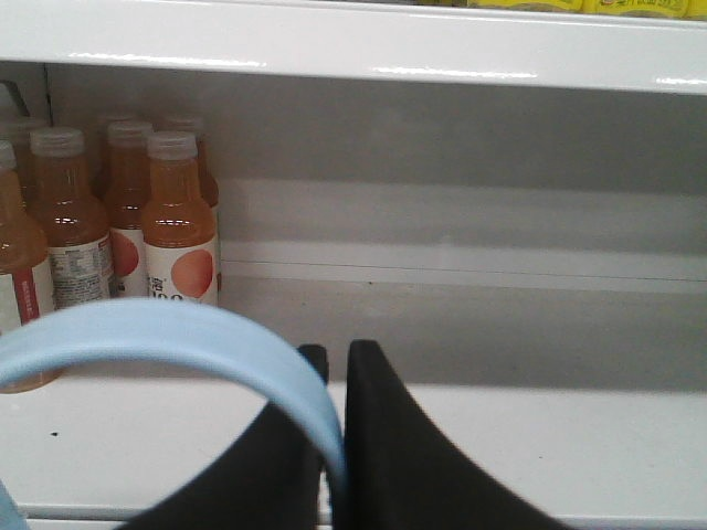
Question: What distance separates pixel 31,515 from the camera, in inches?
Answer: roughly 13.7 inches

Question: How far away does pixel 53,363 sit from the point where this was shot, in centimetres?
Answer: roughly 8.4 centimetres

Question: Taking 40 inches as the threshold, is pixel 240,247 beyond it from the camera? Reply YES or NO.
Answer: NO

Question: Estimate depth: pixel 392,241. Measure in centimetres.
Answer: roughly 65.5 centimetres

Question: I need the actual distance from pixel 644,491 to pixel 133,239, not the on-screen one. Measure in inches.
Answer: roughly 18.0 inches

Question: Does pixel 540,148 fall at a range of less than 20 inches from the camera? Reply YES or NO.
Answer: NO

